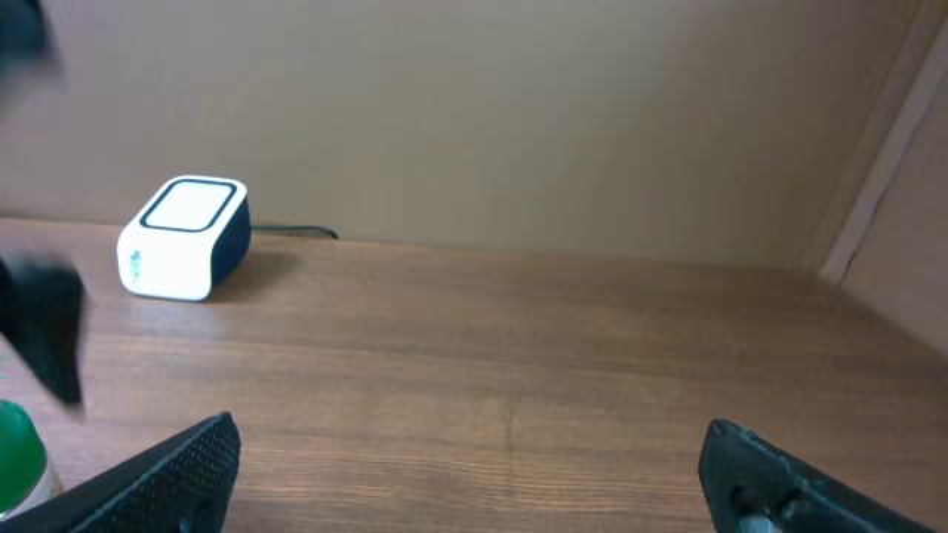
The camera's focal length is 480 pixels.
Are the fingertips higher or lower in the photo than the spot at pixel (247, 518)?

higher

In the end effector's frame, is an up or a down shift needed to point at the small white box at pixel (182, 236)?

down

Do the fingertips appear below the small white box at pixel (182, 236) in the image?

yes

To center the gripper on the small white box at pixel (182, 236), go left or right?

left

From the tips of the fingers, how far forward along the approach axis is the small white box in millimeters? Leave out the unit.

346

